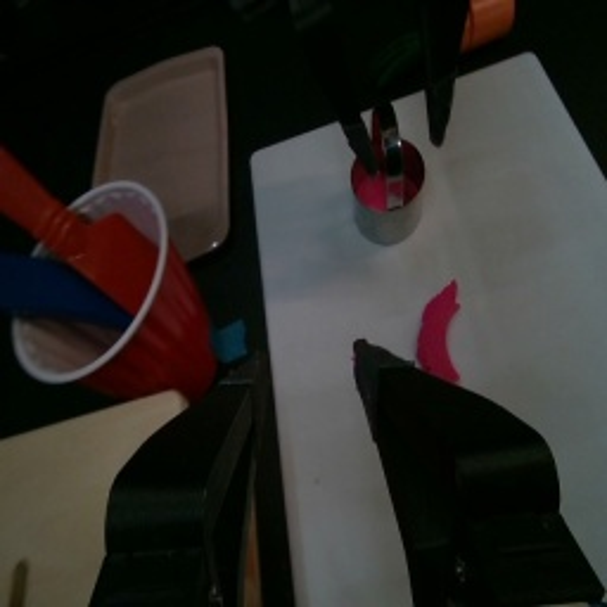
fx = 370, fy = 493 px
Q1. Which lies at a shorter distance from the camera: the white board at column 510, row 202 or the spot at pixel column 200, row 112?
A1. The nearer to the camera, of the white board at column 510, row 202 and the spot at pixel column 200, row 112, is the white board at column 510, row 202.

Q2. How much more distant from the viewpoint is the spot at pixel column 518, row 254 than the spot at pixel column 439, row 553? Round it.
A2. Seen from the camera, the spot at pixel column 518, row 254 lies further off than the spot at pixel column 439, row 553 by about 17 cm.

Q3. How far away from the viewer does the curved pink strip at column 444, row 328 sit? Round it.
A3. The picture puts the curved pink strip at column 444, row 328 at a depth of 25 cm.

Q4. Tell me how far into the scene the spot at pixel column 297, row 271 sits, measured from the camera. Round it.
A4. The range from the camera to the spot at pixel column 297, row 271 is 29 cm.

